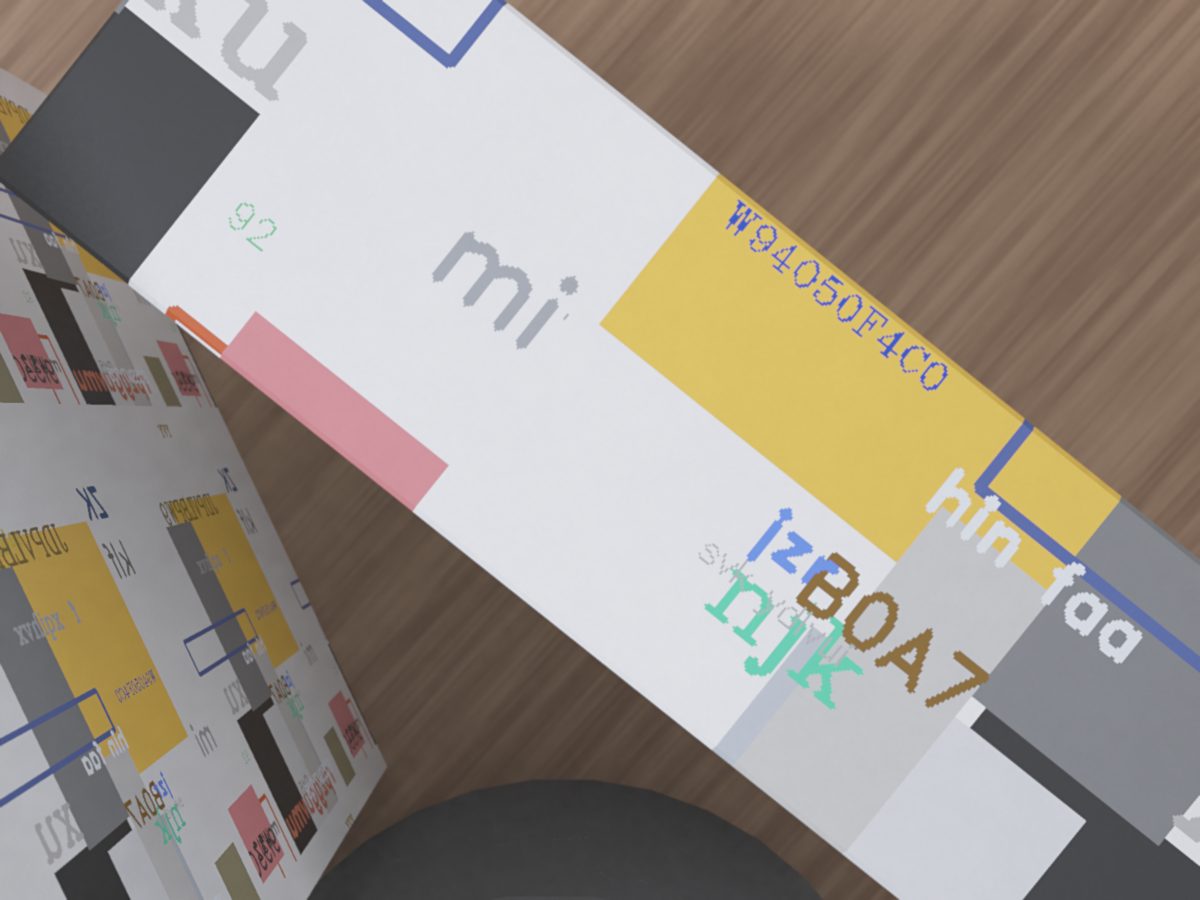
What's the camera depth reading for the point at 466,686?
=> 35.7 centimeters.
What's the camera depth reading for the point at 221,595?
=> 29.1 centimeters.
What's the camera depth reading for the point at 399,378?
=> 19.4 centimeters.
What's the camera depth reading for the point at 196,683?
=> 25.4 centimeters.
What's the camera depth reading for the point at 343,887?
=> 31.4 centimeters.
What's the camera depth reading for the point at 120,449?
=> 27.1 centimeters.
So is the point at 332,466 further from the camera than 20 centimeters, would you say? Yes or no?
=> Yes.
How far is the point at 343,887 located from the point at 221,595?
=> 7.1 centimeters.
